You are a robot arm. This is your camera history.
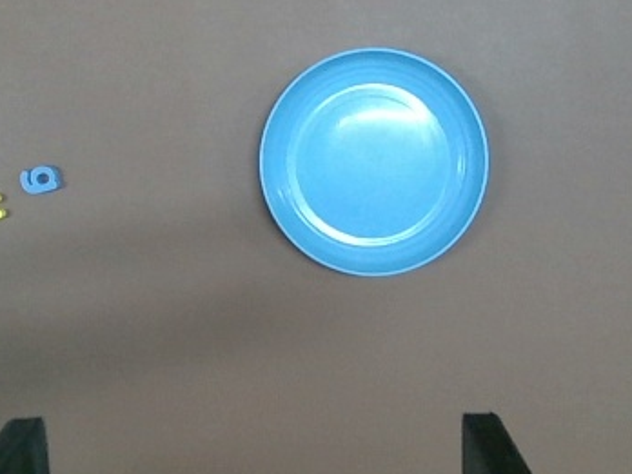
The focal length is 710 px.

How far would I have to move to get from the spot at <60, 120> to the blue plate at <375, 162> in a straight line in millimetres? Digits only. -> 287
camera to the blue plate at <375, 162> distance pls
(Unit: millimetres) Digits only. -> 622
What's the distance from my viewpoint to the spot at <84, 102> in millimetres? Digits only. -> 624
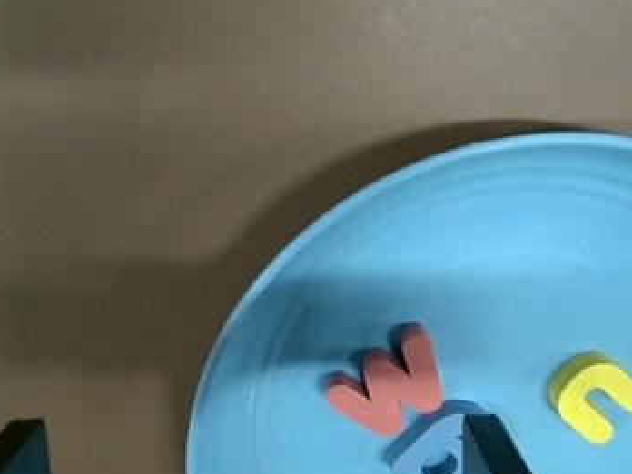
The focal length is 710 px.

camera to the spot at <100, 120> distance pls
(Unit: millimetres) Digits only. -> 191
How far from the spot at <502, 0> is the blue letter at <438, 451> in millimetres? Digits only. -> 133
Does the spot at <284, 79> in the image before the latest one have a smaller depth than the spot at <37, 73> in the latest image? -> no
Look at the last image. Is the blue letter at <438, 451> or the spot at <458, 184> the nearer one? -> spot at <458, 184>
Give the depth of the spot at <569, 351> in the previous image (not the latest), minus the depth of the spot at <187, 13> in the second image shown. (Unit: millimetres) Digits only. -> 470
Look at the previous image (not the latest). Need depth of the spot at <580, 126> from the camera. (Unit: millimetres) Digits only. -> 618
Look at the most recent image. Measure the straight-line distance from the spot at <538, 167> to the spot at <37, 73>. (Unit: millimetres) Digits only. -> 138
